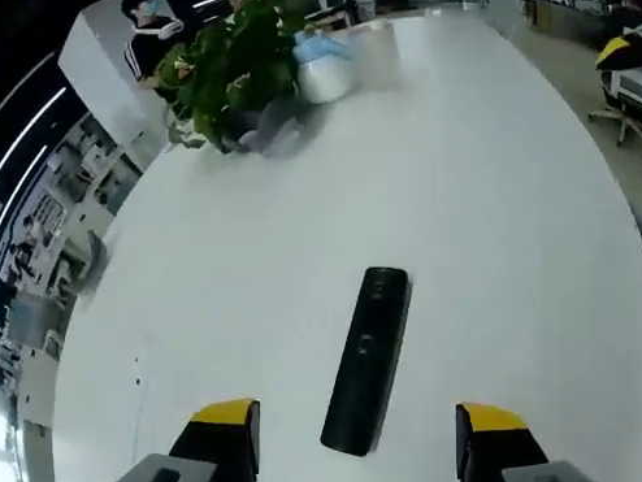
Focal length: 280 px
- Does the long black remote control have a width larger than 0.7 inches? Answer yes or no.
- yes
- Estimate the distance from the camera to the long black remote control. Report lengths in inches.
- Somewhere near 7.1 inches.
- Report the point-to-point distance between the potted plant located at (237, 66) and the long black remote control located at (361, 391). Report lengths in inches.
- Around 19.0 inches, point to point.
